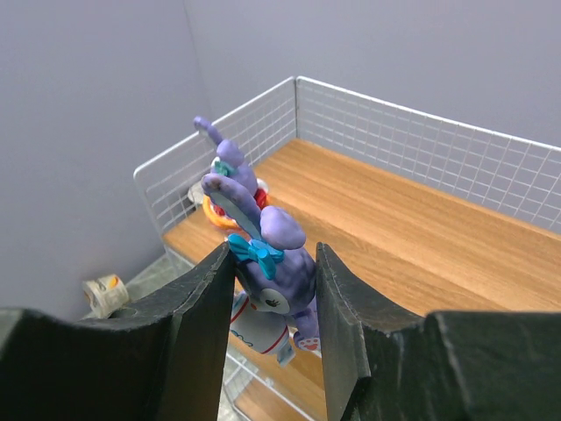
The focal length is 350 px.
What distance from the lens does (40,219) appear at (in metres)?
0.591

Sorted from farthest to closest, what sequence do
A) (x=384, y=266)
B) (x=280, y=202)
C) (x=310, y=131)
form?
(x=310, y=131) > (x=280, y=202) > (x=384, y=266)

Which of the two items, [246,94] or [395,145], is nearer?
[395,145]

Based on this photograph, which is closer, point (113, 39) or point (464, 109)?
point (464, 109)

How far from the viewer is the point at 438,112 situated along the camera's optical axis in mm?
461

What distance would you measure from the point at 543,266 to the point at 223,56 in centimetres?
61.5

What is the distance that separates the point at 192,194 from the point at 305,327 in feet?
0.631

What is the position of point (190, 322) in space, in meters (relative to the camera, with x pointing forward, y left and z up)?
(0.077, 0.022, -0.026)

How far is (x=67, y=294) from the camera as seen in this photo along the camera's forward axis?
2.256 ft

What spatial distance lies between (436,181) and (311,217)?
0.123m

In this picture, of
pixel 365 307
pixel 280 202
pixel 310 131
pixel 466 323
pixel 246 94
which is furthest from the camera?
pixel 246 94

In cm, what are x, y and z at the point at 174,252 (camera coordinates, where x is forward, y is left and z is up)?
(28.6, 9.3, -3.6)

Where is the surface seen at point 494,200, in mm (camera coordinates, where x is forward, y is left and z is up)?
(293, -178, 7)

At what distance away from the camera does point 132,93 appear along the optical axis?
2.081 feet

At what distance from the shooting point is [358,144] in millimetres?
350

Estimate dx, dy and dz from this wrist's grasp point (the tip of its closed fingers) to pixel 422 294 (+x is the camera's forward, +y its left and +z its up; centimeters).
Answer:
(9.0, -10.0, -4.1)

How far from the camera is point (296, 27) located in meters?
0.522

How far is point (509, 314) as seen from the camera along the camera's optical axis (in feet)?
0.112

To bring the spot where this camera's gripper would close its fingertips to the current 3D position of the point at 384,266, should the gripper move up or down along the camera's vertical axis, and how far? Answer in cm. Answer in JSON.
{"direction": "down", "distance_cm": 2.4}

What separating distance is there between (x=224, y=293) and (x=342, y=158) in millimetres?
270

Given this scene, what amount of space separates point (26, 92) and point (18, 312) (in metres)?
0.618

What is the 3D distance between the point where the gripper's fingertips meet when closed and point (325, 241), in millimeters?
134

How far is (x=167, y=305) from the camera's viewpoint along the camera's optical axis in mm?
81

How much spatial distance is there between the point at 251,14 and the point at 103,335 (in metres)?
0.616

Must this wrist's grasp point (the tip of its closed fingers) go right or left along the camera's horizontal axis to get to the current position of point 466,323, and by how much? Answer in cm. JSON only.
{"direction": "right", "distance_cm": 2.3}

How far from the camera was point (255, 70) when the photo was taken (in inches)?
24.89

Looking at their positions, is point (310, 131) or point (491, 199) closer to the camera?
point (491, 199)
